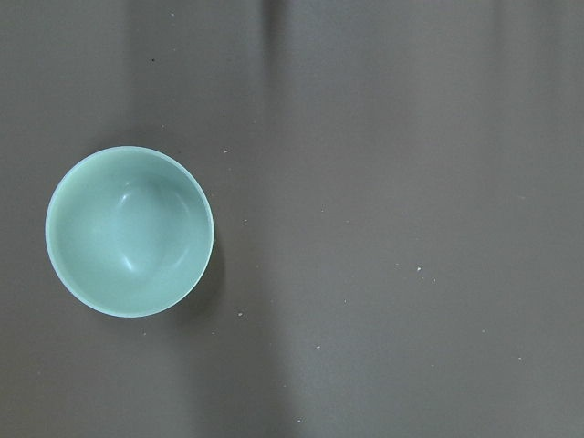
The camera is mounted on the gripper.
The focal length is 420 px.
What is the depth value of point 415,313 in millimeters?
~380 millimeters

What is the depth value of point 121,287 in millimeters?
~364 millimeters

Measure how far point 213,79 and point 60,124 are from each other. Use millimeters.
~147 millimeters

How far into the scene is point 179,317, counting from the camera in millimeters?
~391 millimeters

